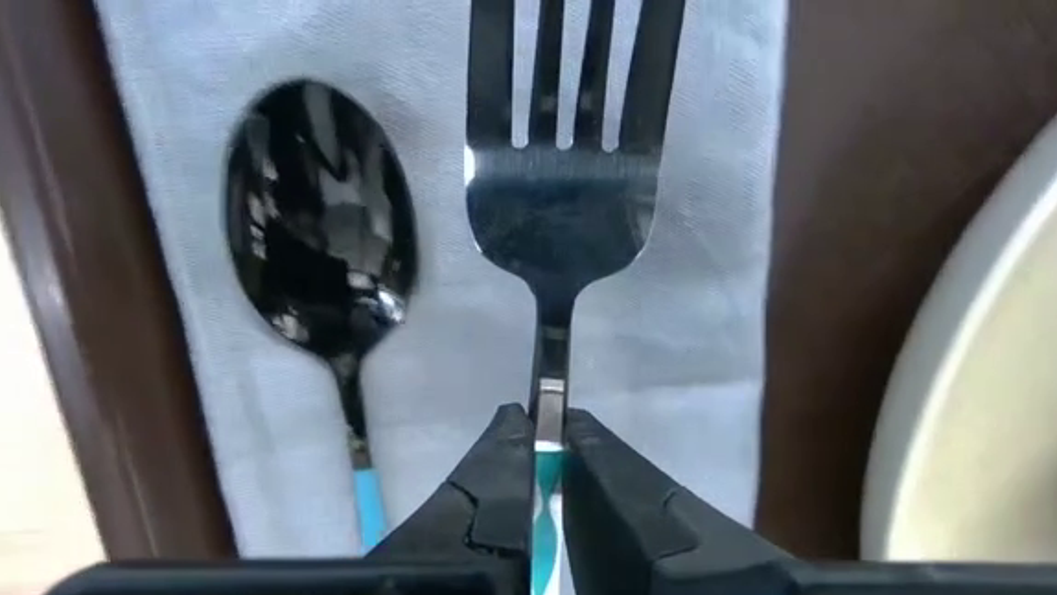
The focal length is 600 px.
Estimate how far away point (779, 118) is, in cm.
11.9
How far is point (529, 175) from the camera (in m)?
0.096
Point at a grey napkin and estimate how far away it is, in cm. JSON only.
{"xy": [667, 350], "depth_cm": 12.8}
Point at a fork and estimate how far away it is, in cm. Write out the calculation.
Location: (557, 196)
Opposite edges: (469, 219), (648, 227)
Apparent span = √((648 - 469)² + (227 - 219)²) = 179 px
Real span ≈ 3.0 cm
Depth = focal length × real span / apparent span = 600 × 3.0 / 179 = 10.1 cm
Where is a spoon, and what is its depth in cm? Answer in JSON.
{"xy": [319, 199], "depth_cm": 10.6}
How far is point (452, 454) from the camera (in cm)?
13.1
